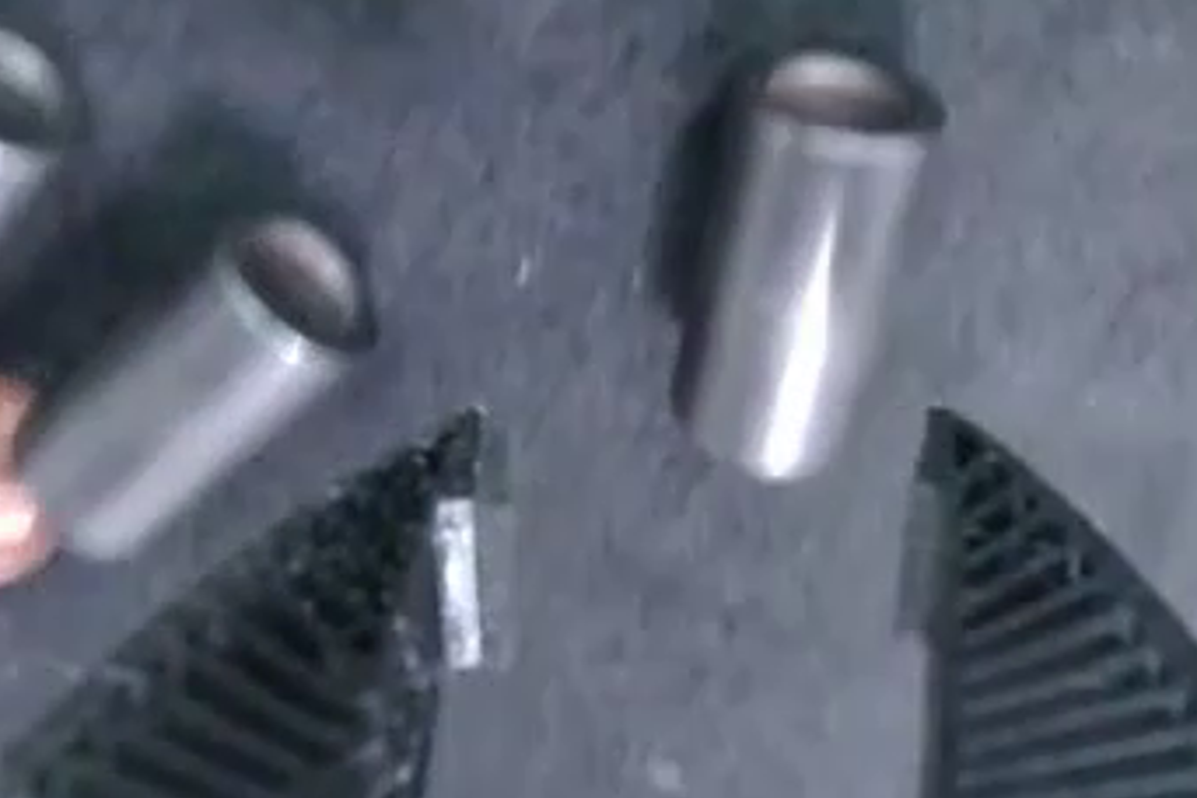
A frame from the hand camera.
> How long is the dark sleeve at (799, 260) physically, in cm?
3.9
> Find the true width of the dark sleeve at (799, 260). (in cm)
1.7
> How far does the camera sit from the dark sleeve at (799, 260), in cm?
13.8
